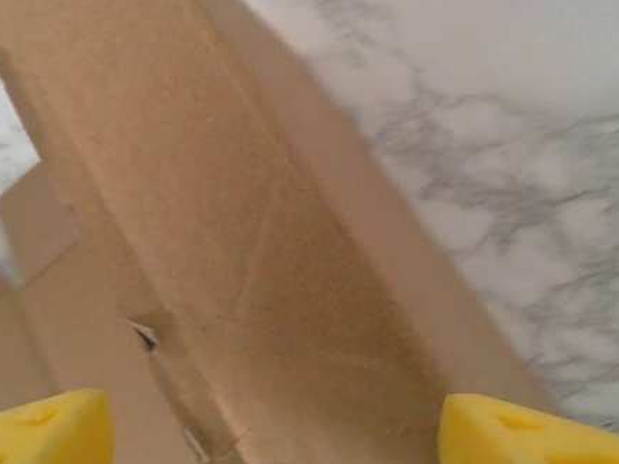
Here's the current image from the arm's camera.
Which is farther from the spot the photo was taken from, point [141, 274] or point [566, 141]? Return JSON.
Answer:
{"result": "point [566, 141]"}
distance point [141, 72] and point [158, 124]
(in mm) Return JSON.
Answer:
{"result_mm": 13}
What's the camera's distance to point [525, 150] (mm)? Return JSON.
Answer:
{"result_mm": 248}
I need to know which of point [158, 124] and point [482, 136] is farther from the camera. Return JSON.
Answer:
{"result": "point [482, 136]"}
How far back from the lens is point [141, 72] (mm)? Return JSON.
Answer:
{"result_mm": 120}
